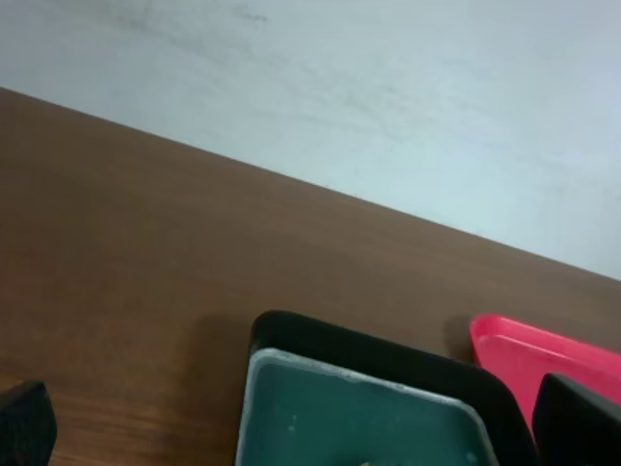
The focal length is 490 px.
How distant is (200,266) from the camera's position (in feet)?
1.35

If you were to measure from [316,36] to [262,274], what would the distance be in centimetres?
29.1

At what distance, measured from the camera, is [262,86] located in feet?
1.91

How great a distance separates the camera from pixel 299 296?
42.6 cm

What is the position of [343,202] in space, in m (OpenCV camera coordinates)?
(0.042, -0.040, 0.630)

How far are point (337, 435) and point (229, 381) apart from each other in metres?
0.08

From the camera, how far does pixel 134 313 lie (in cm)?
33.9

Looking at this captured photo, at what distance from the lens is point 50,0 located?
1.726 feet

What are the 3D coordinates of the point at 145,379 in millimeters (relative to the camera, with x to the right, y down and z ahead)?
(-101, 90, 296)

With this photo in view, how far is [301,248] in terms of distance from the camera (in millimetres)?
495

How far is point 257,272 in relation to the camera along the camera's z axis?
17.13 inches

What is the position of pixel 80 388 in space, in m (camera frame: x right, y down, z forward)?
(-0.132, 0.089, 0.275)

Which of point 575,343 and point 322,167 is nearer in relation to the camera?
point 575,343

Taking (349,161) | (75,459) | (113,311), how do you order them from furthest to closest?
(349,161)
(113,311)
(75,459)

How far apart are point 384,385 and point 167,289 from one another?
0.580 ft

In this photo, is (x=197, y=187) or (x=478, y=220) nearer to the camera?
(x=197, y=187)

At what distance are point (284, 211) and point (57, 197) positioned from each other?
234 millimetres

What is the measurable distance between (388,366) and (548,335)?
22.3 cm

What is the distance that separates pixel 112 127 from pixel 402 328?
409 millimetres

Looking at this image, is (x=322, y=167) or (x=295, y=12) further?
(x=322, y=167)

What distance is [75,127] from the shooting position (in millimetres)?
549

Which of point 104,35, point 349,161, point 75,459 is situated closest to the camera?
point 75,459

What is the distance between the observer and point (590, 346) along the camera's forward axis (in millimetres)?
488
